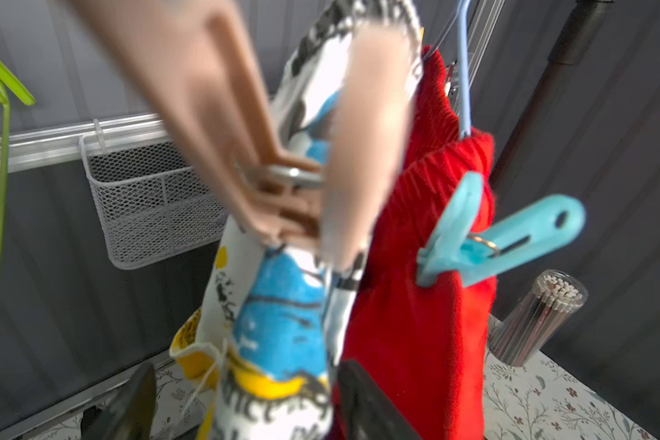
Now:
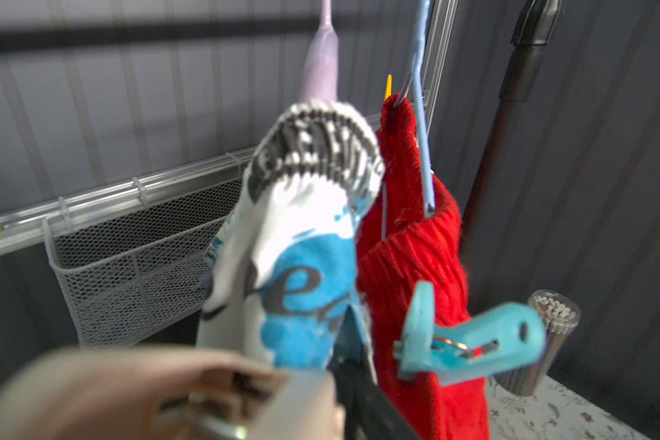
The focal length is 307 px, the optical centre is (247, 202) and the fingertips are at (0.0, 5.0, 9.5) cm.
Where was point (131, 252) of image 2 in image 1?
[160, 175]
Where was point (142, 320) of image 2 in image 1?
[165, 242]
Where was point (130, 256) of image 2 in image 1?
[159, 179]
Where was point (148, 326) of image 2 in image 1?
[170, 248]
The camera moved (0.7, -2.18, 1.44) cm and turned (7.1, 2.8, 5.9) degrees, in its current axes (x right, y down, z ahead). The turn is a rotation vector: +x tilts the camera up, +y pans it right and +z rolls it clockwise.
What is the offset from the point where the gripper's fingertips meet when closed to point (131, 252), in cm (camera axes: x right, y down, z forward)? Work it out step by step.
Same point in image 1: (160, 175)
Lens distortion: small, but non-square pixels can throw off triangulation
Depth by eye ≈ 28.9 cm
Right of the camera ≈ -11.0 cm
Down from the camera ≈ 4.4 cm
Offset = (right, down, depth) - fingertips = (-11.0, 4.4, 28.9) - (0.0, 5.0, 9.5) = (-11.0, -0.6, 19.4) cm
Between the fingers? no
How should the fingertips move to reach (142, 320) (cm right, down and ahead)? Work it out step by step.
Same point in image 1: (165, 242)
Lens distortion: small, but non-square pixels can throw off triangulation
Depth by eye ≈ 32.9 cm
Right of the camera ≈ -11.3 cm
Down from the camera ≈ 11.8 cm
Offset = (right, down, depth) - fingertips = (-11.3, 11.8, 32.9) - (0.0, 5.0, 9.5) = (-11.3, 6.8, 23.4) cm
Between the fingers? no
